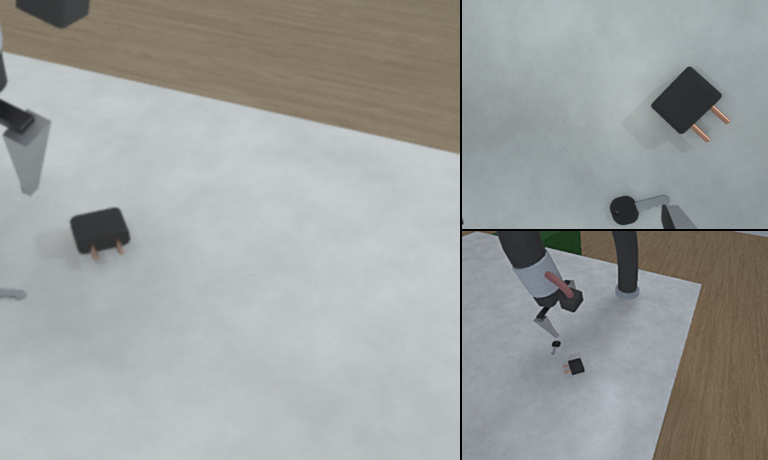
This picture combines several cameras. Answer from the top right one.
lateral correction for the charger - Right.
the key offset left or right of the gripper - Right by 1.6 in.
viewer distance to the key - 7.3 in.
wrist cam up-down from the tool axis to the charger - Up by 1.5 in.
